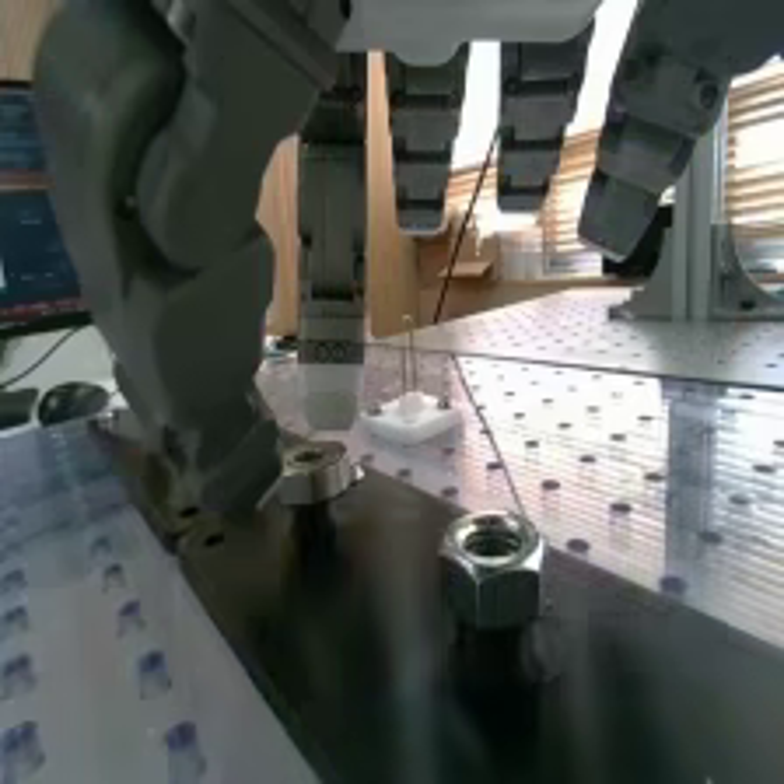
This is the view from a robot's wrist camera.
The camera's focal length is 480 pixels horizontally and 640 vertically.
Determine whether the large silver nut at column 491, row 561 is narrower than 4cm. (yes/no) Yes.
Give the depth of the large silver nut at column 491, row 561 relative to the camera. Roughly 0.083m.
